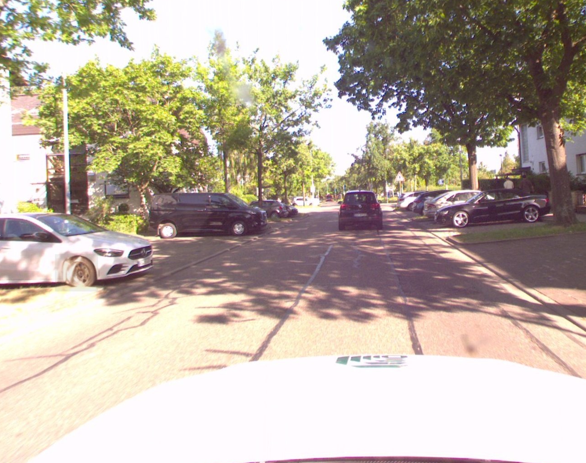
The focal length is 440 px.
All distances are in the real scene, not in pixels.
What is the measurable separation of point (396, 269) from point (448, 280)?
149 centimetres

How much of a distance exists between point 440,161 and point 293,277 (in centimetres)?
4926

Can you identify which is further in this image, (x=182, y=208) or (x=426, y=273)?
(x=182, y=208)

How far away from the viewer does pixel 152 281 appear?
10164 millimetres

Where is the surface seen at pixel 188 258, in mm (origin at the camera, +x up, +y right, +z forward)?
(-719, -2880, 13495)

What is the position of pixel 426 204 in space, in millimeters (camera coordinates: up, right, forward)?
(1233, 6236, 19552)

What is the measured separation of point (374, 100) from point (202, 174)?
48.1 ft

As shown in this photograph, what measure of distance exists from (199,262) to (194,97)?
37.8 feet

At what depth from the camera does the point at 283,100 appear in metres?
26.0

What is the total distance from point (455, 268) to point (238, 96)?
17.9 metres

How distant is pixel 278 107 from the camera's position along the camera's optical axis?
2904cm

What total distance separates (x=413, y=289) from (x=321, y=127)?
25638 mm

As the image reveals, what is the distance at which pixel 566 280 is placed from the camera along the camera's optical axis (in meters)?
6.33

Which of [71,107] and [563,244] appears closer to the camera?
[563,244]

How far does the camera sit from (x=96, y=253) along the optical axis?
956 centimetres

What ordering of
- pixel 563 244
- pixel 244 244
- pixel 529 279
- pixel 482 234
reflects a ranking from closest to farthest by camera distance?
pixel 529 279, pixel 563 244, pixel 482 234, pixel 244 244

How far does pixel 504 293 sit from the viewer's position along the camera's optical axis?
6206mm

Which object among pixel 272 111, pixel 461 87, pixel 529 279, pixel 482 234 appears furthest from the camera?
pixel 272 111

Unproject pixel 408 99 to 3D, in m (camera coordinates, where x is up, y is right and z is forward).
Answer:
(6.58, 5.89, 21.12)

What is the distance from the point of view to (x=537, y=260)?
8041 millimetres

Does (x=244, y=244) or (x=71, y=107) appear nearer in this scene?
(x=244, y=244)

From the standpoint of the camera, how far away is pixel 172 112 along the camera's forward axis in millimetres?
21936

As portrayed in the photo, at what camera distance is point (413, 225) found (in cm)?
1892
